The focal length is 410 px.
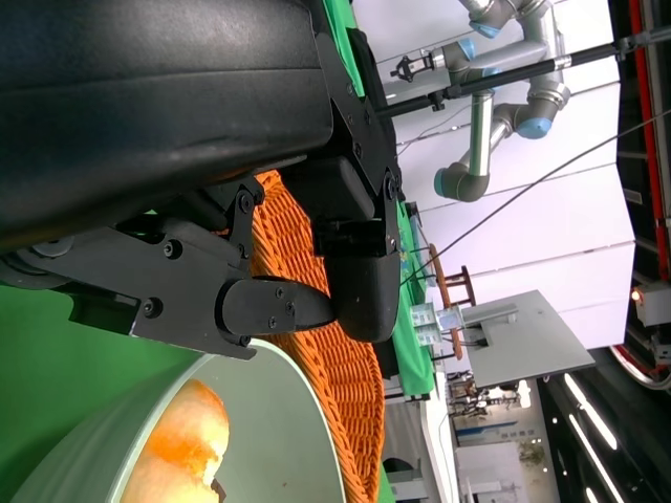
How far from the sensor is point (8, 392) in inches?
6.71

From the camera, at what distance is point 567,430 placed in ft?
16.768

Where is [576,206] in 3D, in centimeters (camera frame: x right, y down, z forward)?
(109.4, -21.4, 190.3)

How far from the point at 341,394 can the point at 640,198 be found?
16.115 ft

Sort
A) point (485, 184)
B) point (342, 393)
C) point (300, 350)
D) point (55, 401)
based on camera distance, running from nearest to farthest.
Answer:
point (55, 401), point (300, 350), point (342, 393), point (485, 184)

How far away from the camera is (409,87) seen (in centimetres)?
159.3

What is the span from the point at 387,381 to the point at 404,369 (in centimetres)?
5.9

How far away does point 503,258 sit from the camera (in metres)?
2.010

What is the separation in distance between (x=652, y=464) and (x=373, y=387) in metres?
5.662

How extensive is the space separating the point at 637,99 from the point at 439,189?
10.657 feet

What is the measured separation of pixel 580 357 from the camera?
1.233 metres

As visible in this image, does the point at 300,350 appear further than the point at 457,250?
No

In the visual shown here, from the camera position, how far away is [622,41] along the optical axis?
800mm

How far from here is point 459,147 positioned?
1890mm

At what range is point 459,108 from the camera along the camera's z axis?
1.817m

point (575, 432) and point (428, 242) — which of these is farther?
point (575, 432)

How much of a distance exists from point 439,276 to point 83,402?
1.028 meters

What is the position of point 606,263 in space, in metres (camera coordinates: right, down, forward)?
(1.303, 0.054, 2.001)

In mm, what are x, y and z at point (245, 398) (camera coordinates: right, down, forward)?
(-55, 84, 234)

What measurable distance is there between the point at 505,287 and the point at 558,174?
1.974 ft

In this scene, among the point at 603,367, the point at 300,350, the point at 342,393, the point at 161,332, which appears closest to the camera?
the point at 161,332

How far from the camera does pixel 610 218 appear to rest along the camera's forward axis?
191.2 cm

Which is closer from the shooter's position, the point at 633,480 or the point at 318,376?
the point at 318,376
